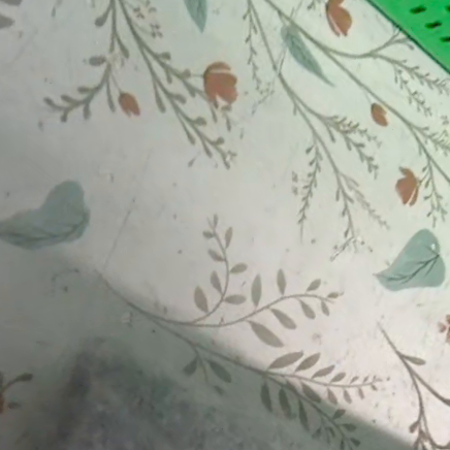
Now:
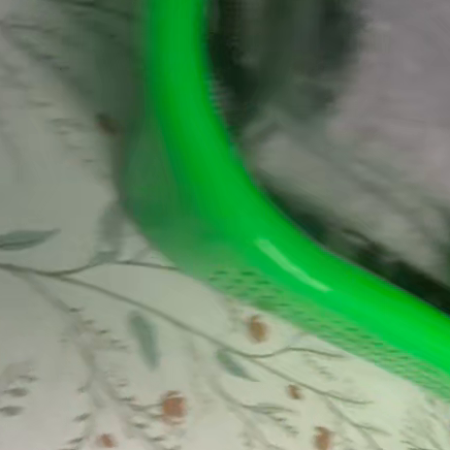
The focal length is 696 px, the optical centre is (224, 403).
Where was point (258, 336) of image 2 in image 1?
[339, 27]
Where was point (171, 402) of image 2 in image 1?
[219, 77]
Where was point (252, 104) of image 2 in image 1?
out of view
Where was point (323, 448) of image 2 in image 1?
[407, 197]
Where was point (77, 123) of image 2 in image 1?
out of view
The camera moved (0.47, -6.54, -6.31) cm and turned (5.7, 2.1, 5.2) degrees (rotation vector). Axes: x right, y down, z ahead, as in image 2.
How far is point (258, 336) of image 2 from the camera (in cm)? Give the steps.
Match in image 1: (339, 27)
Lens distortion: small, but non-square pixels can throw off triangulation
Depth ≈ 29.5 cm
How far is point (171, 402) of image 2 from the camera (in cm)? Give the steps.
Match in image 1: (219, 77)
Lens distortion: small, but non-square pixels can throw off triangulation
Depth ≈ 26.9 cm
